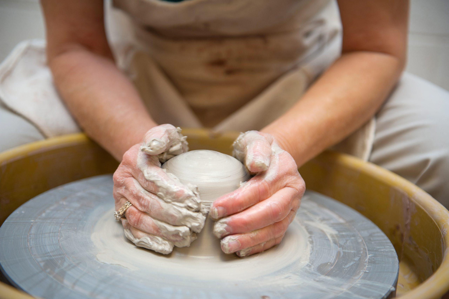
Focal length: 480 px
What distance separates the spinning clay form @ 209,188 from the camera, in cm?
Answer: 46.6 cm
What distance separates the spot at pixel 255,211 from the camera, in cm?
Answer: 43.6 cm
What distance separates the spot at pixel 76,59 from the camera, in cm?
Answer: 68.2 cm
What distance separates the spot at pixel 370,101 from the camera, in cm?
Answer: 62.6 cm
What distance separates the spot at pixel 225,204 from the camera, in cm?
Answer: 43.4 cm
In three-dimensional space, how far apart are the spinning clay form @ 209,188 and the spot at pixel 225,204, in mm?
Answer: 38 mm
